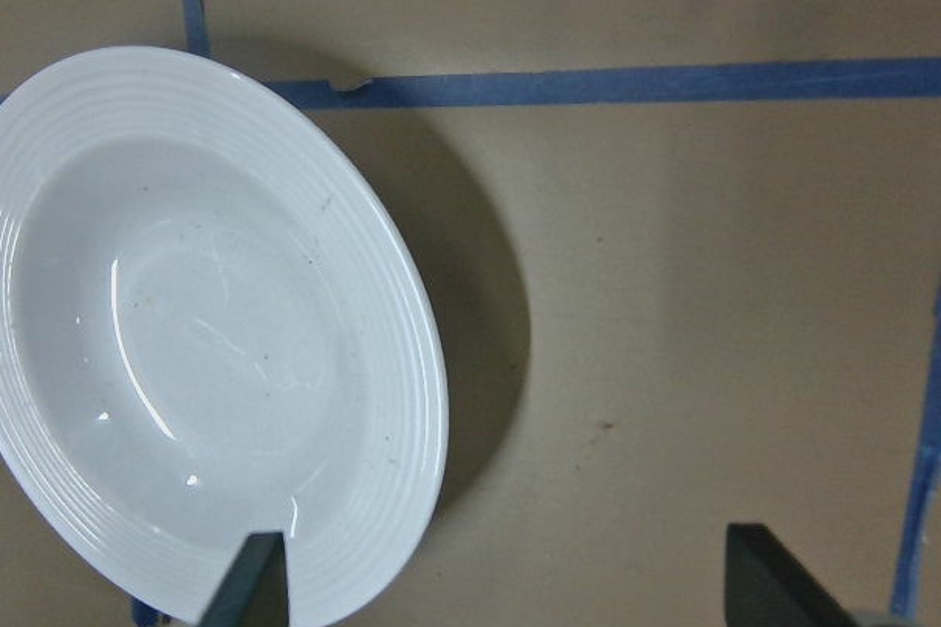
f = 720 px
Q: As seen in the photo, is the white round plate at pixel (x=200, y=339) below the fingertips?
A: no
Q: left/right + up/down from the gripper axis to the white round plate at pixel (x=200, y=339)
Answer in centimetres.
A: left 11.3 centimetres, then up 2.1 centimetres
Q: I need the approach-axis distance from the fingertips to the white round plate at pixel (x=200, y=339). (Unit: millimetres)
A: 133 millimetres
